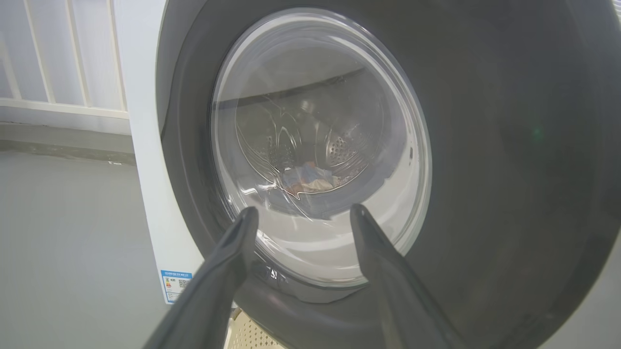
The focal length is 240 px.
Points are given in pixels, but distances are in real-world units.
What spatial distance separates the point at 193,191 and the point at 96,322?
1.445 feet

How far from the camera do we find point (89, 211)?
0.840 metres

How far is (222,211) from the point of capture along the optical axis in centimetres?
40.8

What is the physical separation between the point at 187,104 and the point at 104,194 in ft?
2.988

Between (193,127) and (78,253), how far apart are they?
2.201 feet

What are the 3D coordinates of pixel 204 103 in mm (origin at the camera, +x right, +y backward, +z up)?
(-159, -344, 122)

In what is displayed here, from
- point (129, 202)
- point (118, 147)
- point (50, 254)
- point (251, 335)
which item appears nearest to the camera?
point (251, 335)

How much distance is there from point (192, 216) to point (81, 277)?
1.619ft

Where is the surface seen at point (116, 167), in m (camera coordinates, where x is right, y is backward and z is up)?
(-0.955, -1.118, 0.094)

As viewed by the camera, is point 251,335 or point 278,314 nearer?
point 278,314

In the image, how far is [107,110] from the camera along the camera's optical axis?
3.702ft

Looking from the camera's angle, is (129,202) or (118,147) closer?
(129,202)

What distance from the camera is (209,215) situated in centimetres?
40.9

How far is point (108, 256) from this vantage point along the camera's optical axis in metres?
0.682

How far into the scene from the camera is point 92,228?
2.528 ft

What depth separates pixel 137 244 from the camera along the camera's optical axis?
73.9 centimetres

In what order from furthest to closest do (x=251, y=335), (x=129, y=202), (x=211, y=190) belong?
1. (x=129, y=202)
2. (x=251, y=335)
3. (x=211, y=190)

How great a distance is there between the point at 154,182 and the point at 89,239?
55.9 centimetres

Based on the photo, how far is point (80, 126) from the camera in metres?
1.219

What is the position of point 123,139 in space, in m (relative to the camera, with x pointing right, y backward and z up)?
(-1.012, -1.234, 0.257)

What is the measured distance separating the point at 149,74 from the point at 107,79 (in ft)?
3.586

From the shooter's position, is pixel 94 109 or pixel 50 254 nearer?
pixel 50 254

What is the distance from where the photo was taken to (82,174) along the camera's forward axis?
3.382 feet
